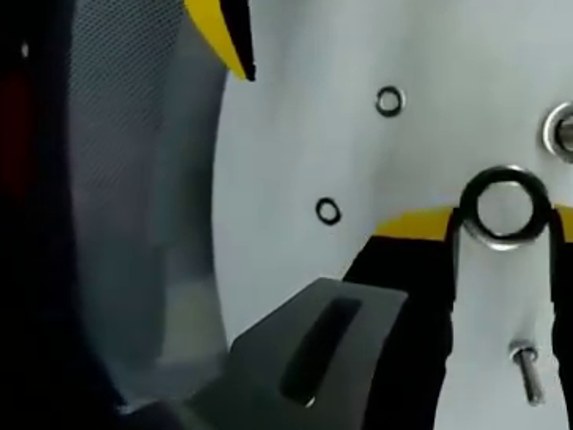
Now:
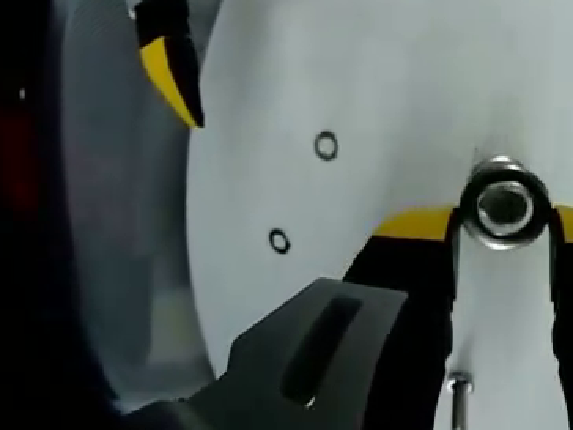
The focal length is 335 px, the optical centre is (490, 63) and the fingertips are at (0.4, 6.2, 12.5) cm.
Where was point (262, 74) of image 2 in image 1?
[311, 37]
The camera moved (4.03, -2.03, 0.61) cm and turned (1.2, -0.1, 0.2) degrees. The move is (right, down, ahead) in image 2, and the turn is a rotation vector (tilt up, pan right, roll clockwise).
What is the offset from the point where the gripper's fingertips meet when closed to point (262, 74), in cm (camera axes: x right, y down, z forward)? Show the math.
Same point in image 1: (311, 37)
Lens distortion: too large to triangulate
Depth ≈ 20.0 cm
Right of the camera ≈ -16.5 cm
Down from the camera ≈ 0.8 cm
Offset = (right, down, depth) - fingertips = (-16.5, 0.8, 20.0) - (0.4, 6.2, 12.5) = (-16.9, -5.4, 7.5) cm
Would the fingertips close on that exact spot? no
